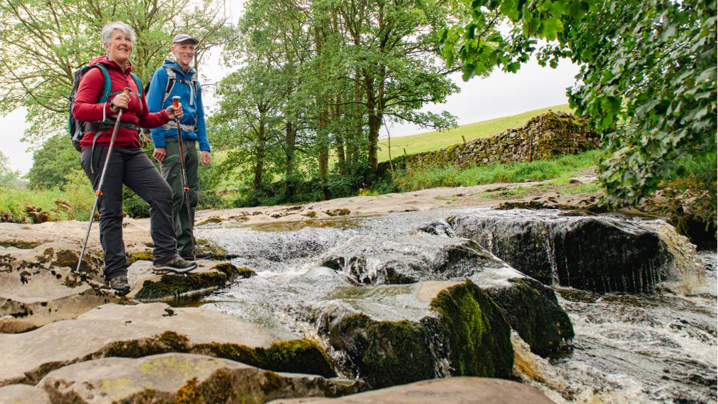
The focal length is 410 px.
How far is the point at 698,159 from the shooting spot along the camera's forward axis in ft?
10.2

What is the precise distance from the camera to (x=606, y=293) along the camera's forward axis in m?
6.03

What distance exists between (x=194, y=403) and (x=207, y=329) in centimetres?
79

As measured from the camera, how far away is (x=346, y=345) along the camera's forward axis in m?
2.80

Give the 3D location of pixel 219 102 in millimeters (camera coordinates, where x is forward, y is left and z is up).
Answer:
(25109, 8537, 6058)

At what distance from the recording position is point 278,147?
82.6 ft

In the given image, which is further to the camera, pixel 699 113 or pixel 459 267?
pixel 459 267

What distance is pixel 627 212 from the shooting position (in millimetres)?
8195

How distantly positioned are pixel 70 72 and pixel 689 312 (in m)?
23.6

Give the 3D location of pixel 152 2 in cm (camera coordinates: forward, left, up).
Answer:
(2116, 1066, 1029)

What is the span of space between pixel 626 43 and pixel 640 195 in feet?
5.65

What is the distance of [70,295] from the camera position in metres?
3.34

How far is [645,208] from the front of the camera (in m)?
8.12

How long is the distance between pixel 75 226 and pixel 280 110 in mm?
17119

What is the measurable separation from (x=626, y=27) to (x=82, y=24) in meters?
24.5

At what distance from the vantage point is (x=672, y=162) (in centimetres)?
316

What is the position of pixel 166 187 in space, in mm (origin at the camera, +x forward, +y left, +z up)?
(4074, 1911, 139)

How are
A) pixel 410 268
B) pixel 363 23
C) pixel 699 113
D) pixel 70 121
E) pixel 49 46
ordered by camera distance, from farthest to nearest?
pixel 363 23
pixel 49 46
pixel 410 268
pixel 70 121
pixel 699 113

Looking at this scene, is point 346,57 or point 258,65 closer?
point 346,57

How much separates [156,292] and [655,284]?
6.85 m

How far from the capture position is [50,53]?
19078mm

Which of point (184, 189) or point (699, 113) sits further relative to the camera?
point (184, 189)

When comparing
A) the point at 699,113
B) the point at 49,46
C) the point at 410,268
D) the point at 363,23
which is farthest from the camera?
the point at 363,23
